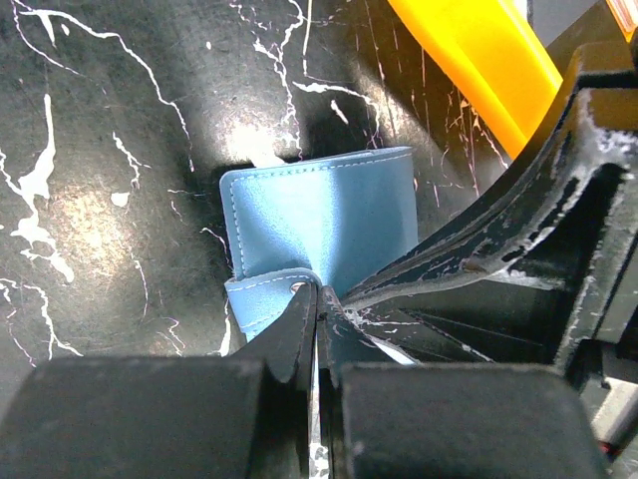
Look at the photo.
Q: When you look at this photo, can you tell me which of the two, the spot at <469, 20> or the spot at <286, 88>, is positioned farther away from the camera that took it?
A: the spot at <286, 88>
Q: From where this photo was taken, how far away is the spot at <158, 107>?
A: approx. 5.4 inches
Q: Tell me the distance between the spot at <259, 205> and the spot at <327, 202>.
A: approx. 1.0 inches
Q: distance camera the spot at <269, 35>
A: approx. 5.6 inches
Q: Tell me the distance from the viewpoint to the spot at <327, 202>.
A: approx. 5.8 inches
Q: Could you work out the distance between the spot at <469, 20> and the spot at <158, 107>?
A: approx. 4.3 inches
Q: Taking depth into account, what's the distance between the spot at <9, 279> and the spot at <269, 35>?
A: approx. 5.1 inches
